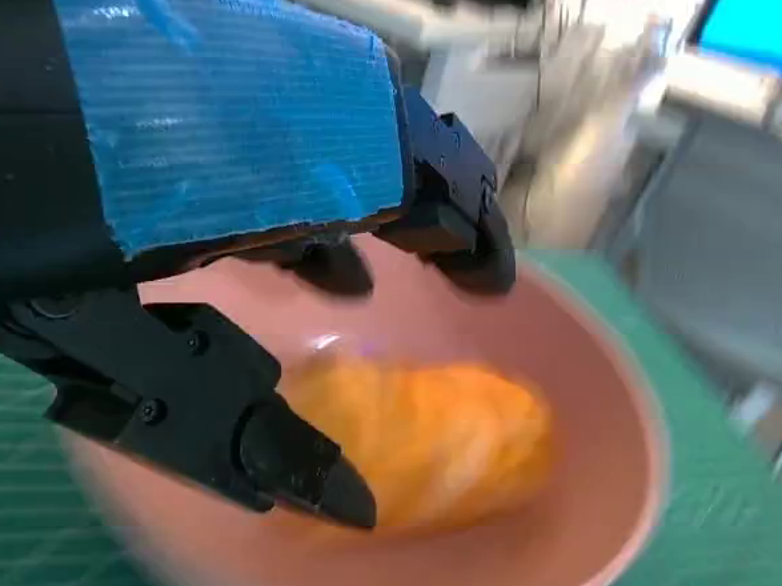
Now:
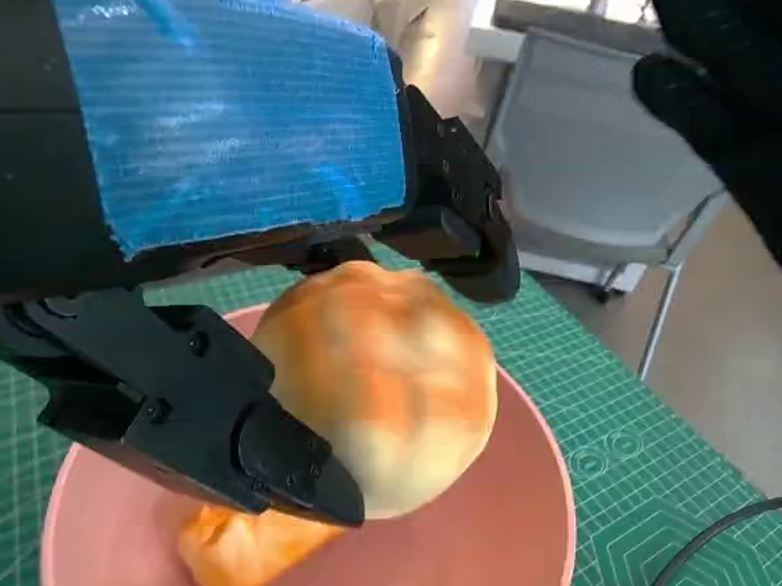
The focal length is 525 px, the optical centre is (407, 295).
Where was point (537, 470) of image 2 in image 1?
[637, 435]
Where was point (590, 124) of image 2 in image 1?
[744, 218]
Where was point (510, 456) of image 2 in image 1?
[605, 420]
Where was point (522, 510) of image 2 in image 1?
[609, 473]
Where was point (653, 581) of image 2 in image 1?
out of view
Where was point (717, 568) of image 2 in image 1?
out of view
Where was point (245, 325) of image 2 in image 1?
hidden
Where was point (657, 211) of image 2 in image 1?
out of view
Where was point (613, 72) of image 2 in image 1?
out of view
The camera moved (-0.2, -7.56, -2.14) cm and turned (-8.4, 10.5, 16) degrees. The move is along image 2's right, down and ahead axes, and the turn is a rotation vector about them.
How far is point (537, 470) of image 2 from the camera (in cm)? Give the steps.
Match in image 1: (637, 435)
Lens distortion: small
Corrected for the turn = (637, 435) rotated by (8.4, -10.5, -16) degrees = (544, 300)
Shift in y = 300 - 470 = -170 px
Pixels from centre = 300 - 295 = 5 px
Depth = (focal length * move down - pixels from centre * move ahead) / shift = (525 * (-7.56) - 5 * (-2.14)) / (-170) = (-3969 - (-10.7)) / (-170) = -3958.3 / (-170) = 23.3 cm
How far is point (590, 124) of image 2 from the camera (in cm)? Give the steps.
Match in image 1: (744, 218)
Lens distortion: small
Corrected for the turn = (744, 218) rotated by (8.4, -10.5, -16) degrees = (591, 74)
Shift in y = 74 - 124 = -50 px
Pixels from centre = 74 - 295 = -221 px
Depth = (focal length * move down - pixels from centre * move ahead) / shift = (525 * (-7.56) - (-221) * (-2.14)) / (-50) = (-3969 - 472.94) / (-50) = -4441.94 / (-50) = 88.8 cm
